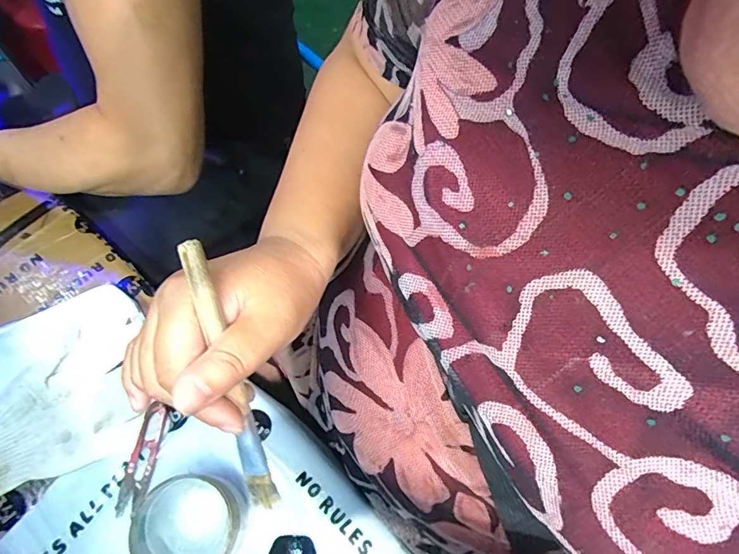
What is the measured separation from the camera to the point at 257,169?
2.343 feet

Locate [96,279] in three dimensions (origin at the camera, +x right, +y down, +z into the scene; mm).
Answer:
(-314, 3, 524)

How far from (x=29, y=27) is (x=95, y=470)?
3.566 feet

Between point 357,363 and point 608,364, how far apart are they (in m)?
0.184

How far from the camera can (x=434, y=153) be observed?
0.691 ft

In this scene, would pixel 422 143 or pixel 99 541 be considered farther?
pixel 99 541

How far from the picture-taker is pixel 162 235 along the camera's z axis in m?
0.642

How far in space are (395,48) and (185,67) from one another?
0.245m

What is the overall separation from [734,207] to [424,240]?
11.8 cm

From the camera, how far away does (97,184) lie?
1.464 ft

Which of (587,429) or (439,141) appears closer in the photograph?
(587,429)

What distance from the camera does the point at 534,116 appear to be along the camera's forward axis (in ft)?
0.610

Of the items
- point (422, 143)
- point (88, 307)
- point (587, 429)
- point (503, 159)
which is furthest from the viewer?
point (88, 307)

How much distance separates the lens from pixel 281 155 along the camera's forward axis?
29.39 inches

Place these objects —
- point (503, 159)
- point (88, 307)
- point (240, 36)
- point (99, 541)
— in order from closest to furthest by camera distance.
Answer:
point (503, 159), point (99, 541), point (88, 307), point (240, 36)

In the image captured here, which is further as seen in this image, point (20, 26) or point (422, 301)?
point (20, 26)

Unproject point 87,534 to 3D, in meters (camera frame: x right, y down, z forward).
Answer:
(-0.255, 0.233, 0.413)

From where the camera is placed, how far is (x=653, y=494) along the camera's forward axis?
158 millimetres

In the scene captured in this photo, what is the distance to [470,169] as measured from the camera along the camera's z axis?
0.201 metres

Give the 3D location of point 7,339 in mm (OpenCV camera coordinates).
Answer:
(-372, 65, 468)

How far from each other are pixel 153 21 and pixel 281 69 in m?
0.293

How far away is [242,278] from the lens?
23.2 cm

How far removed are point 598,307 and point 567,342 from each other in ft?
0.056
